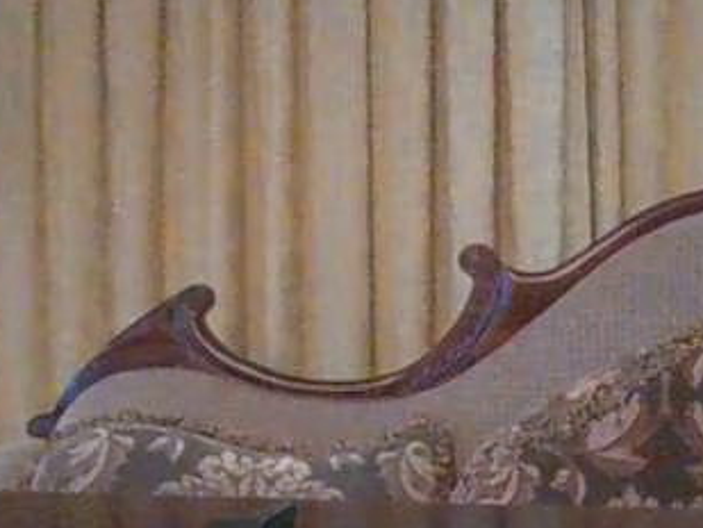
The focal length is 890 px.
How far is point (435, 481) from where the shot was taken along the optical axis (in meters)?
1.483

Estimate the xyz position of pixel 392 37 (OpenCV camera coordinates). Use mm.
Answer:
(106, -555, 2230)

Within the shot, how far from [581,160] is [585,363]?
73.9cm

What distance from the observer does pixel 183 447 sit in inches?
60.49

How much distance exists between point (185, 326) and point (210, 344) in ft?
0.197

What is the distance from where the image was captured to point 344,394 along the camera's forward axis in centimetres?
171.8

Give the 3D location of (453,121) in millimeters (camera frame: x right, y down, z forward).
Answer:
(252, -344, 2174)

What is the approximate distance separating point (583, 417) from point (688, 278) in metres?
0.358

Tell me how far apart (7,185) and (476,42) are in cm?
128.1

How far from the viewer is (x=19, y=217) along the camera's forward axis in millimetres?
2478

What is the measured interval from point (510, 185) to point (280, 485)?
39.52 inches

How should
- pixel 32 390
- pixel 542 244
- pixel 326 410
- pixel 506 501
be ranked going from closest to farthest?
pixel 506 501 < pixel 326 410 < pixel 542 244 < pixel 32 390

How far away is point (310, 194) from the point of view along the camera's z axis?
7.498ft

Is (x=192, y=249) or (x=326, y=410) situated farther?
(x=192, y=249)

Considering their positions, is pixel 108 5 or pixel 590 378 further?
pixel 108 5

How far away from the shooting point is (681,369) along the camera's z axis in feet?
4.358

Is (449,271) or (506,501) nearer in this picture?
(506,501)

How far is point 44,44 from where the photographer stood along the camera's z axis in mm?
2449

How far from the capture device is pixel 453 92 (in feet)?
7.134

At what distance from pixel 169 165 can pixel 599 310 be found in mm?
1260

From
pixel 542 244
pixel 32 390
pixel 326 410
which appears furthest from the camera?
pixel 32 390

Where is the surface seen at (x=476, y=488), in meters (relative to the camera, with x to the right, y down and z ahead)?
(0.197, 0.353, 1.372)

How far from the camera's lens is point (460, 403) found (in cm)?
162.8
